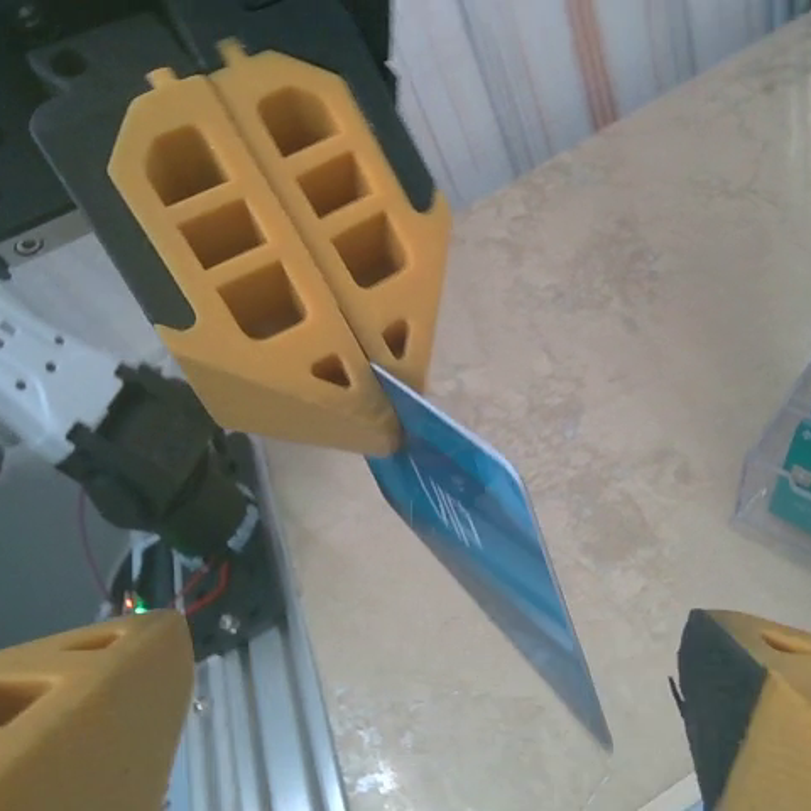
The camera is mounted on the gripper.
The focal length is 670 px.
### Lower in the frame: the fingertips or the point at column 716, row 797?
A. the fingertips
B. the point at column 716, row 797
B. the point at column 716, row 797

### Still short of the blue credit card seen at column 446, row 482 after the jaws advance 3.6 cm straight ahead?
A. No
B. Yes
A. No

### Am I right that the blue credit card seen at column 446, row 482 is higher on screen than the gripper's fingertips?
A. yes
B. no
A. yes

